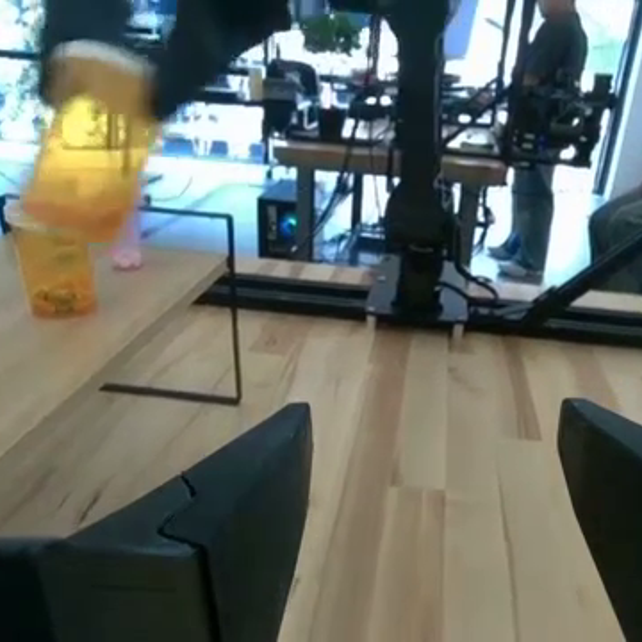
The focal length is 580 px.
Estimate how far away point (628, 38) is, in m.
4.070
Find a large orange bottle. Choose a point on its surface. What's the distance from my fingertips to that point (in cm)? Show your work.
Where the fingertips would meet: pixel (435, 427), depth ~ 11.0 cm
Large orange bottle: pixel (84, 188), depth ~ 21.9 cm
Ahead = object depth - fingertip depth = 21.9 - 11.0 = 10.9 cm
Right of the fingertips ~ -12.4 cm
Down from the fingertips ~ -7.2 cm
Distance = sqrt(ahead**2 + right**2 + down**2) = sqrt(10.9**2 + (-12.4)**2 + (-7.2)**2) = 18.0 cm
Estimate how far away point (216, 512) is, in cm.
6.4
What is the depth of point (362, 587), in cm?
37.1
